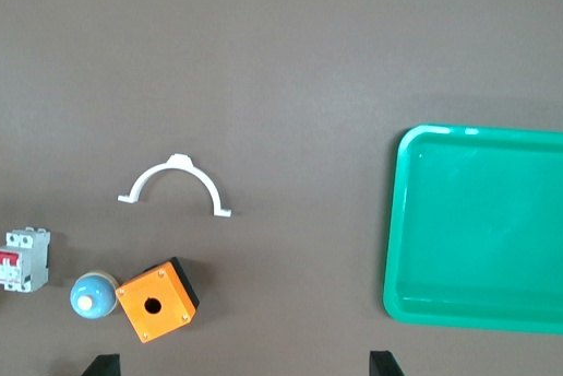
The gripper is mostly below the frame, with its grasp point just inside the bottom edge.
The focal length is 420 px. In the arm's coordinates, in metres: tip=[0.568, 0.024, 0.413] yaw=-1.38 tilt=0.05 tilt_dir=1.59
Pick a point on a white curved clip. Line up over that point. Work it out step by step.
White curved clip: pixel (179, 161)
Spot straight below the gripper: (276, 217)
Offset right in the image ~ -0.127 m
Offset up in the image ~ 0.077 m
Image right, in the arm's axes = (cos(yaw), sin(yaw)) = (cos(-1.38), sin(-1.38)) = (0.190, -0.982)
Image up, in the arm's axes = (-sin(yaw), cos(yaw)) = (0.982, 0.190)
Move = offset right * image right + offset up * image up = -0.127 * (0.190, -0.982) + 0.077 * (0.982, 0.190) = (0.051, 0.139) m
Target = tip + move = (0.568, 0.024) + (0.051, 0.139) = (0.619, 0.163) m
Length of the move = sqrt(0.051**2 + 0.139**2) = 0.148 m
Lined up before the move (within 0.02 m)? 0.148 >= 0.02, so no
